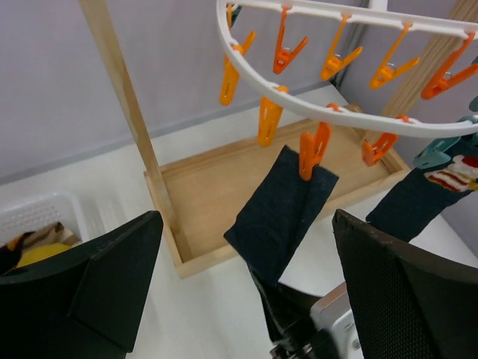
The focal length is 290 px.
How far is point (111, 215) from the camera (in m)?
0.63
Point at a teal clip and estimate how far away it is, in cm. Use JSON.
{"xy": [441, 149], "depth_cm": 32.3}
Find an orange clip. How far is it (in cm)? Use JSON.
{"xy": [312, 152], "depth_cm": 27.4}
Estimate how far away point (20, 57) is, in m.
0.49
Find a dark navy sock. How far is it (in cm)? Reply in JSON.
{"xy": [281, 209], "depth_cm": 30.6}
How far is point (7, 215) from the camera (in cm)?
52.0
